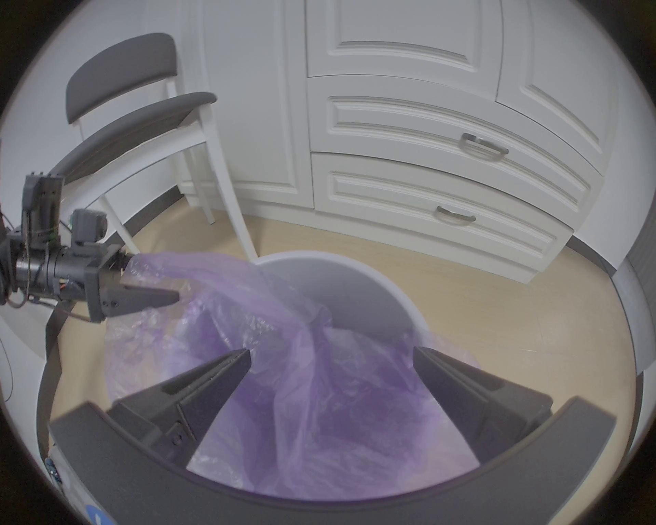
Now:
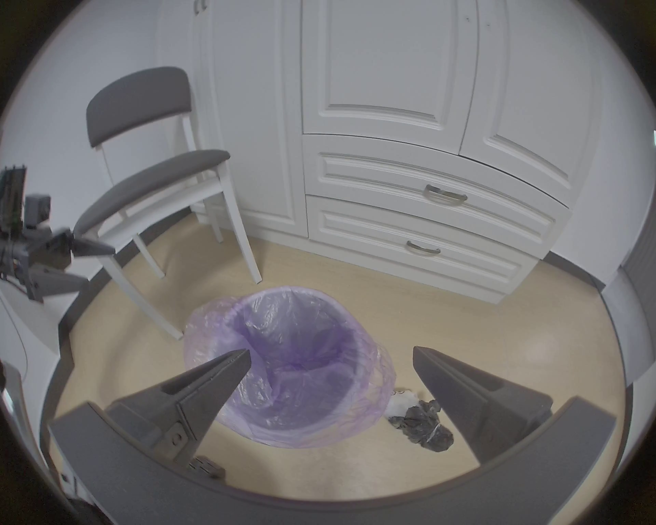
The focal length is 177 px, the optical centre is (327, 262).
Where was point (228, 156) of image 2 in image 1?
[213, 98]
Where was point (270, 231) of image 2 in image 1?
[268, 205]
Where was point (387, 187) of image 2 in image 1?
[414, 136]
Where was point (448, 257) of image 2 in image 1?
[482, 226]
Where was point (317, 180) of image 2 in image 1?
[326, 132]
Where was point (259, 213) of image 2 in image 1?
[255, 183]
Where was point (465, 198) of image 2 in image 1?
[506, 151]
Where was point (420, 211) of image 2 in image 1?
[454, 166]
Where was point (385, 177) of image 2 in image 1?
[412, 124]
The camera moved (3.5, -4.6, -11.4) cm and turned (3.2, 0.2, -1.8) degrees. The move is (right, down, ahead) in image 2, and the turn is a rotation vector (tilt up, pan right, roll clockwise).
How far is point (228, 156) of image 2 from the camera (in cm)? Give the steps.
Match in image 1: (213, 98)
Lens distortion: too large to triangulate
Depth ≈ 33.8 cm
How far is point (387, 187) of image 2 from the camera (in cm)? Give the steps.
Match in image 1: (414, 136)
Lens distortion: too large to triangulate
Depth ≈ 43.6 cm
